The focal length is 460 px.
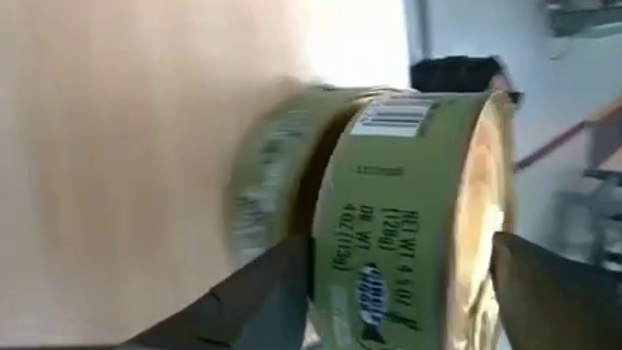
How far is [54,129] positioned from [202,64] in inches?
1.73

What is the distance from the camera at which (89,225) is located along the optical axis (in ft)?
0.419

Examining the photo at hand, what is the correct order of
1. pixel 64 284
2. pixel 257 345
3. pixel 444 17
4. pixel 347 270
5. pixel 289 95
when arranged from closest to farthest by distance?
pixel 257 345
pixel 347 270
pixel 64 284
pixel 289 95
pixel 444 17

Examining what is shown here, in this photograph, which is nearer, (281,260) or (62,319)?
(281,260)

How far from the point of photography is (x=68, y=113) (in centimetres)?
12.2

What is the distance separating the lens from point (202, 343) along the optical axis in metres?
0.061

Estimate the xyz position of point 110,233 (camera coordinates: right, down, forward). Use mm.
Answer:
(-54, 16, 131)

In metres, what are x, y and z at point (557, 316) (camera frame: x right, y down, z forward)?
(0.041, 0.024, 0.072)

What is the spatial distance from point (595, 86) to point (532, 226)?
1.057 m

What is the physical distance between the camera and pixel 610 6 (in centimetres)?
199.9

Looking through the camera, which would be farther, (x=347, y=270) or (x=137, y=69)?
(x=137, y=69)

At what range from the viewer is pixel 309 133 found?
0.434 ft

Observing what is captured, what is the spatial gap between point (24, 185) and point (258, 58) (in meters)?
0.076

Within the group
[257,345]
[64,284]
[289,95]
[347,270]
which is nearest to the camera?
[257,345]

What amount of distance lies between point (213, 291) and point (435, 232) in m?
0.045

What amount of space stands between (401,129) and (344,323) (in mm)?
47

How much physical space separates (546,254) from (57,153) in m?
0.117

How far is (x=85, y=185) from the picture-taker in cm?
12.6

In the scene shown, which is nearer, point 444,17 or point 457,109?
point 457,109

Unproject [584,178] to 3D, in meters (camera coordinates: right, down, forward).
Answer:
(1.667, 0.021, 2.610)

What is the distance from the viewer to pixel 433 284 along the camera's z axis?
0.091 metres

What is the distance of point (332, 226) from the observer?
0.344ft

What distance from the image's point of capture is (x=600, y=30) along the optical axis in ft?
6.934
